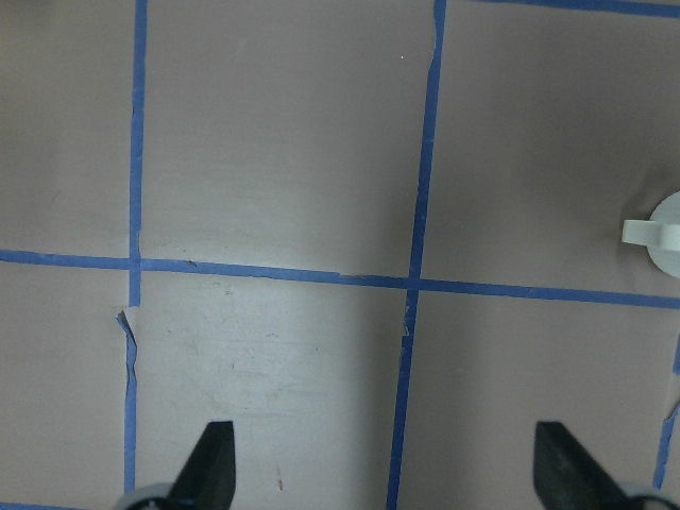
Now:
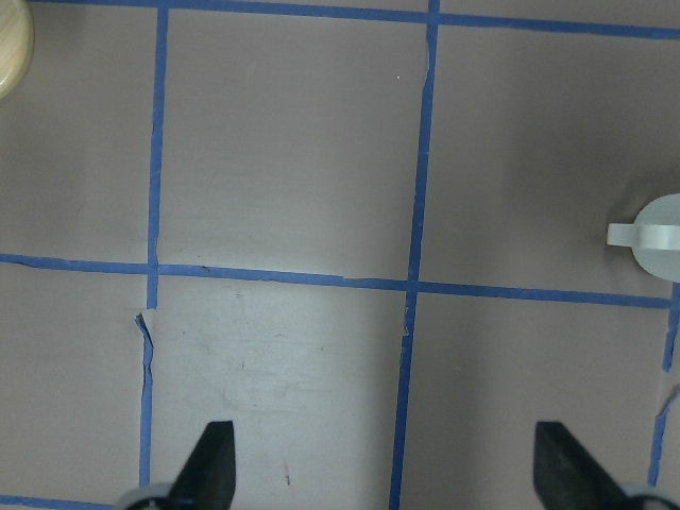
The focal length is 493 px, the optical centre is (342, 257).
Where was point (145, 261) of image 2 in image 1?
[126, 256]
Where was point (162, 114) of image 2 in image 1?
[142, 94]
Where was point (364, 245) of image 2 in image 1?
[363, 240]
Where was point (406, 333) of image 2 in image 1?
[406, 332]
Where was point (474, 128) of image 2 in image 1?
[483, 114]
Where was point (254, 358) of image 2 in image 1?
[245, 359]
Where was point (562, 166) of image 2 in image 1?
[576, 156]
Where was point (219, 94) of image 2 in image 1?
[205, 73]
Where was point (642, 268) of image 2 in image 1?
[657, 267]
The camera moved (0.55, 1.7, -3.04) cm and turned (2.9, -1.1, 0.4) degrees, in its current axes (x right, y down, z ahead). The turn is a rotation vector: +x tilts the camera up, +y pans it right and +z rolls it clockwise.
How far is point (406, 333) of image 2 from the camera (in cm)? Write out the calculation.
Same point in image 1: (406, 332)
Lens distortion: small
Corrected for the turn = (406, 332) rotated by (-2.9, 1.1, -0.4) degrees = (417, 358)
Shift in y = 358 - 333 = 25 px
Pixels from centre = 358 - 257 = 101 px
Depth = (focal length · move down - pixels from centre · move ahead) / shift = (493 · 1.7 - 101 · (-3.04)) / 25 = (838.1 - (-307.04)) / 25 = 1145.14 / 25 = 45.8 cm
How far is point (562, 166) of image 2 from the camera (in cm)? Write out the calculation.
Same point in image 1: (576, 156)
Lens distortion: small
Corrected for the turn = (576, 156) rotated by (-2.9, 1.1, -0.4) degrees = (585, 179)
Shift in x = 585 - 562 = 23 px
Pixels from centre = 585 - 342 = 243 px
Depth = (focal length · move right - pixels from centre · move ahead) / shift = (493 · 0.55 - 243 · (-3.04)) / 23 = (271.15 - (-738.72)) / 23 = 1009.87 / 23 = 43.9 cm
